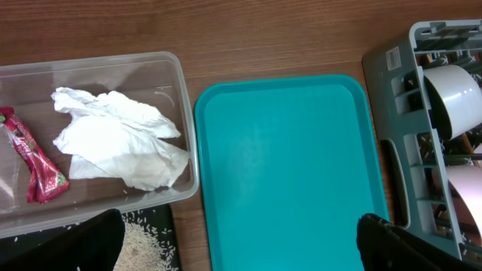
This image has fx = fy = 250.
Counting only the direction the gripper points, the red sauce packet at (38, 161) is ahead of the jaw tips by 8.2 inches.
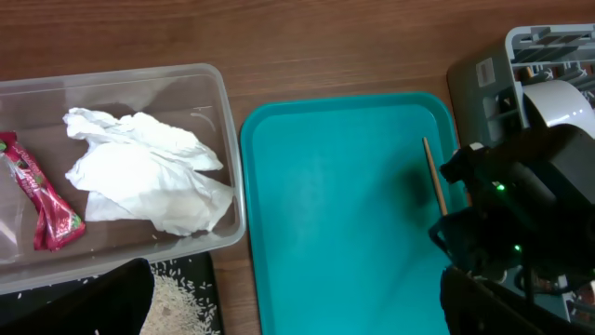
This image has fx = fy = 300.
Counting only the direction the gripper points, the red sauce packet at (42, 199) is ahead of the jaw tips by 8.1 inches.
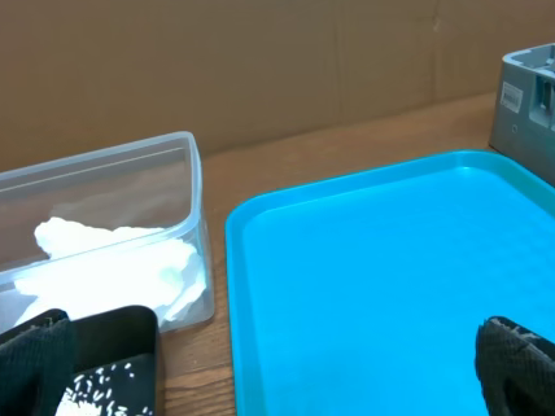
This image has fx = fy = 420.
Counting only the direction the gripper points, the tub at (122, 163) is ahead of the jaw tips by 12.7 inches.
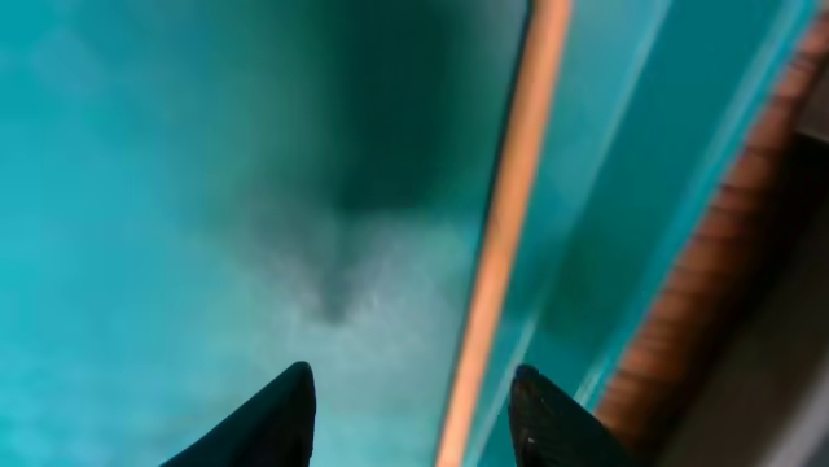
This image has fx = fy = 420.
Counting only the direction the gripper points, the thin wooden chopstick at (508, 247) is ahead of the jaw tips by 0.6 inches.
